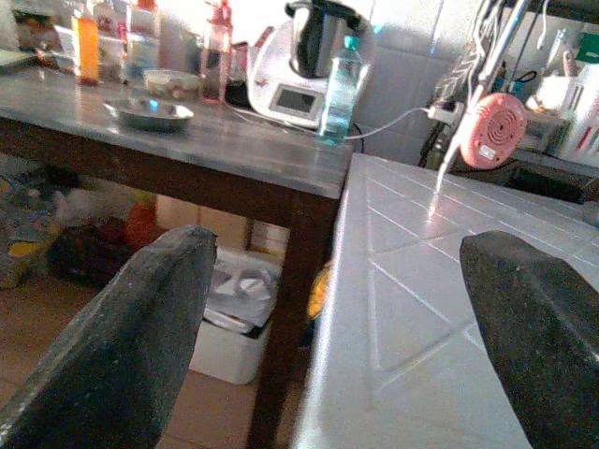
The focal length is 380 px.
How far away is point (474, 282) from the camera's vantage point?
9.7 centimetres

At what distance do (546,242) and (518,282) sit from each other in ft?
1.732

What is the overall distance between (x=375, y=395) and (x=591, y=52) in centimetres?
112.2

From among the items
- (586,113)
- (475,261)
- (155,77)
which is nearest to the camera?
(475,261)

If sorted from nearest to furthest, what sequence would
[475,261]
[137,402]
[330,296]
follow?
[137,402], [475,261], [330,296]

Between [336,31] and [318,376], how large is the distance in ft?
2.913

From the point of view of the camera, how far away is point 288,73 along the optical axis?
3.141 ft

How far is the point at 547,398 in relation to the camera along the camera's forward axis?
69mm

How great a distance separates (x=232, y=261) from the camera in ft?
3.673

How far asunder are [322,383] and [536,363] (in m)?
0.146

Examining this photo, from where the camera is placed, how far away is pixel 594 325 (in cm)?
6.2

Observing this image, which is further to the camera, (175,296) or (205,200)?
(205,200)

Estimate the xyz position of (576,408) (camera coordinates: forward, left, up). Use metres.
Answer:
(0.062, -0.046, -0.032)

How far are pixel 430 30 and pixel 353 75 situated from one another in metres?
0.461

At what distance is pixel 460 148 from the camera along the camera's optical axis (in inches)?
30.17

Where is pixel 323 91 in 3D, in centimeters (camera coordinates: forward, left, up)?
(93.0, -6.2, 31.1)

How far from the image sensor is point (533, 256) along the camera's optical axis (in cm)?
7.8

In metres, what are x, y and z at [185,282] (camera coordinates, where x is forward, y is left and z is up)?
(0.080, 0.024, -0.014)

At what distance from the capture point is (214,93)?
42.31 inches

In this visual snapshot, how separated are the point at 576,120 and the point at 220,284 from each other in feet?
2.960

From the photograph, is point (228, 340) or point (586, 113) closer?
point (586, 113)

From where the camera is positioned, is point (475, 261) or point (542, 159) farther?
point (542, 159)

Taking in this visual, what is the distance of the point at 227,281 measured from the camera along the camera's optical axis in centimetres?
103.1
